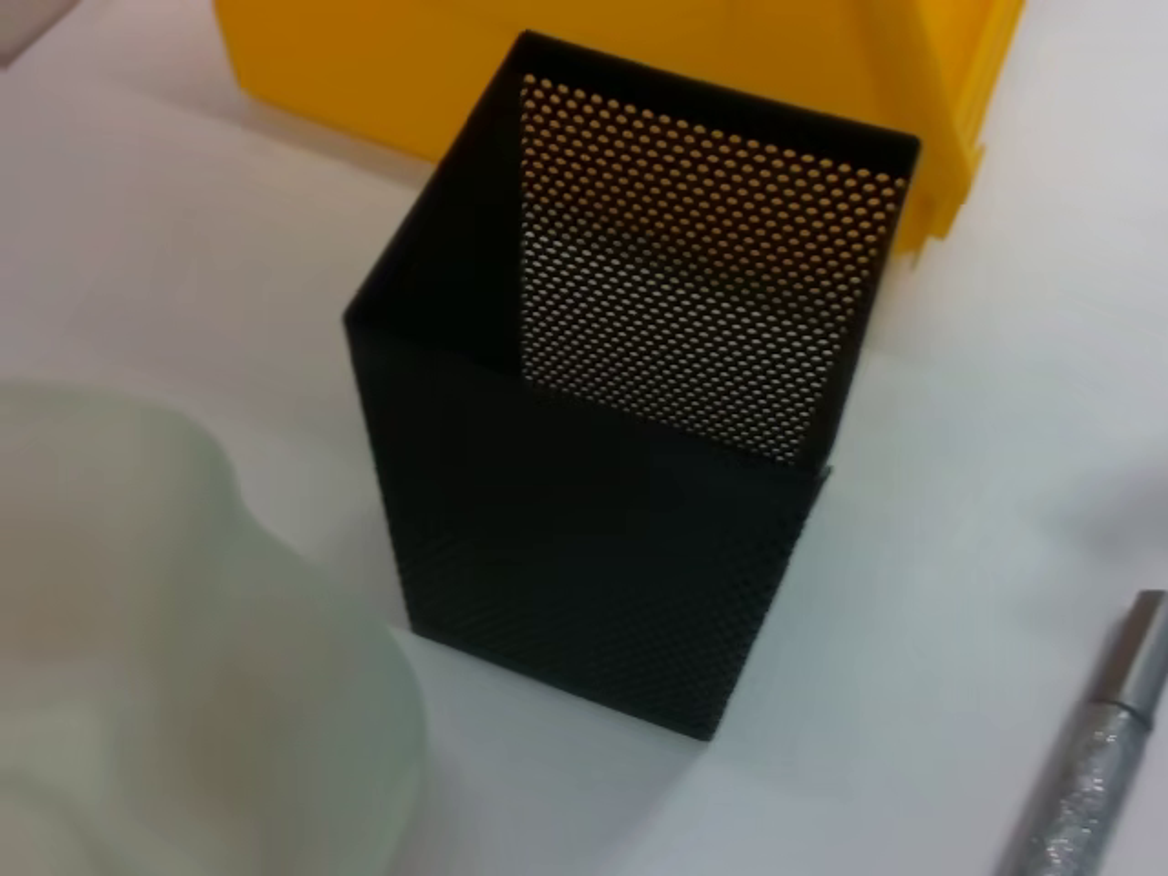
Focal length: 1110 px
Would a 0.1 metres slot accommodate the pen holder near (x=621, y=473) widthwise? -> yes
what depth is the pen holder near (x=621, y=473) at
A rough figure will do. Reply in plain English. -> It's roughly 0.16 metres from the lens.
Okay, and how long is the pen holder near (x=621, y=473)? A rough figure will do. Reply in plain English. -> 0.13 metres.
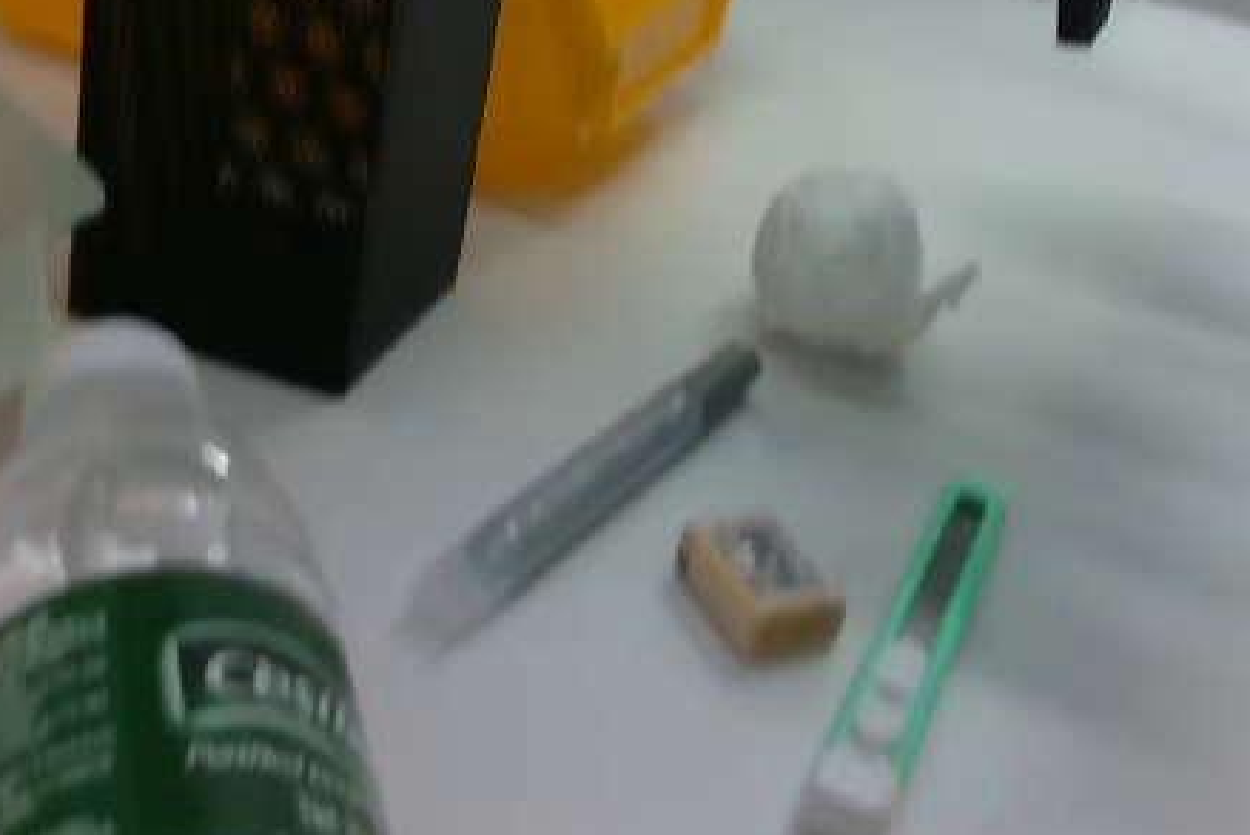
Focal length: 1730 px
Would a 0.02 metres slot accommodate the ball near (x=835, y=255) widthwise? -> no
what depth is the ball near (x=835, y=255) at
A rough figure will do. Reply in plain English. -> It's roughly 0.45 metres from the lens.
